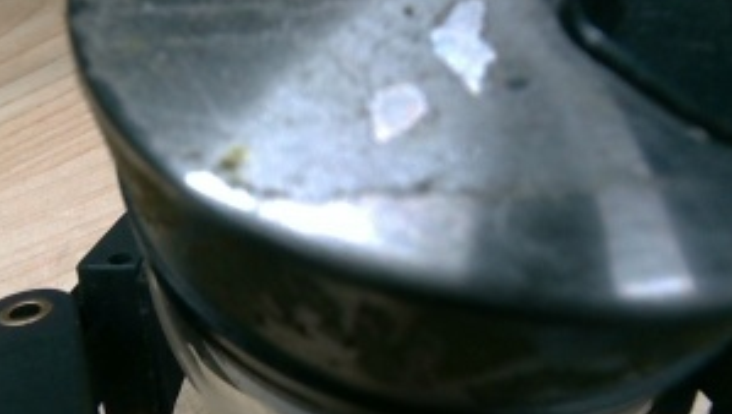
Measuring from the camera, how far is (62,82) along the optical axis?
0.163 meters

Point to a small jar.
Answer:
[456, 214]

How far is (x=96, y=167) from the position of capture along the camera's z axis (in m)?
0.146

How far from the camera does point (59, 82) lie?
0.534ft

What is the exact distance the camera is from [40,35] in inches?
6.82

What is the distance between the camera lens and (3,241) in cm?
13.0

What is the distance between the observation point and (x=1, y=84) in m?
0.160
